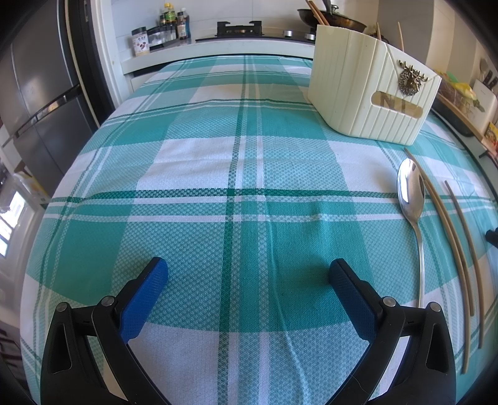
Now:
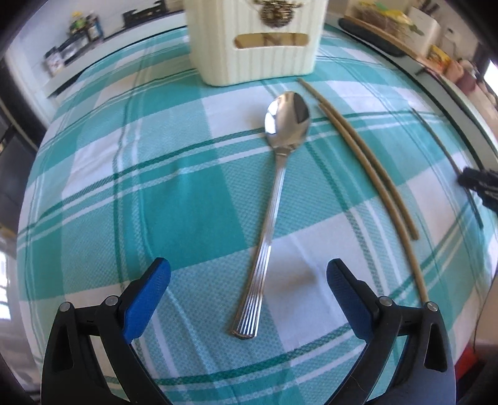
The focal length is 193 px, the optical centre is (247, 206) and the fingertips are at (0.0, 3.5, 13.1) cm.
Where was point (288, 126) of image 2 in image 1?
[417, 198]
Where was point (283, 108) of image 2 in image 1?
[412, 177]
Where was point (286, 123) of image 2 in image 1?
[416, 195]
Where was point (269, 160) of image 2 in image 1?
[401, 229]
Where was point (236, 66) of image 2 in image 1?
[364, 120]
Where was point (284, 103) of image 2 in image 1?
[412, 173]
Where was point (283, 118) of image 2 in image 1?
[413, 189]
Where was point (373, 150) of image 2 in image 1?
[457, 234]
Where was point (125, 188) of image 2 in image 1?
[246, 212]
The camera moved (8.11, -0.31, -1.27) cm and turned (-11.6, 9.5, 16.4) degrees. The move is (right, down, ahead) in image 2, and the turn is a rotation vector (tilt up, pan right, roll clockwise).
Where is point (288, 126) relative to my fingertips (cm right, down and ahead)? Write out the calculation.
Match in image 1: (417, 198)
Lens distortion: too large to triangulate
Estimated depth ≈ 15.2 cm
Right of the camera ≈ 3.5 cm
Down from the camera ≈ -6.8 cm
From the fingertips = (right, down, depth) − fingertips = (3.5, -6.8, 15.2) − (0.0, 3.5, 13.1) = (3.5, -10.3, 2.1) cm
If I closed now, would that point be between the fingertips? no
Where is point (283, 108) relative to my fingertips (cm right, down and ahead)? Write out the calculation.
Match in image 1: (412, 177)
Lens distortion: too large to triangulate
Estimated depth ≈ 15.3 cm
Right of the camera ≈ 3.2 cm
Down from the camera ≈ -8.7 cm
From the fingertips = (right, down, depth) − fingertips = (3.2, -8.7, 15.3) − (0.0, 3.5, 13.1) = (3.2, -12.2, 2.2) cm
If I closed now, would that point be between the fingertips? no
